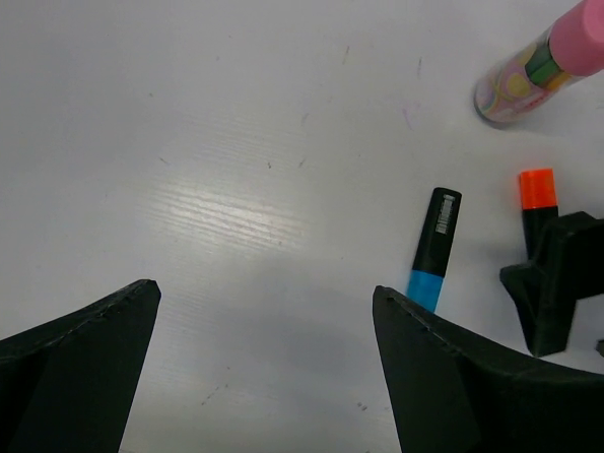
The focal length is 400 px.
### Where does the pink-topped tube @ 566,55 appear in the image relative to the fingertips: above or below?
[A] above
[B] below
A

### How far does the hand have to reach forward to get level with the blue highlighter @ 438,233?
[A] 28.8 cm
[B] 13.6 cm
B

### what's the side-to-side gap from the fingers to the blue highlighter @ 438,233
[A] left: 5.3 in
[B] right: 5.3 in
B

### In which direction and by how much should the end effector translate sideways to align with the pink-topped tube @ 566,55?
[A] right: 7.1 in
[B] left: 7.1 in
A

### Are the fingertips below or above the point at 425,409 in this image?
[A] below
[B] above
B

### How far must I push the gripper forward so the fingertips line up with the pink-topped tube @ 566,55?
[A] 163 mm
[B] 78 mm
A

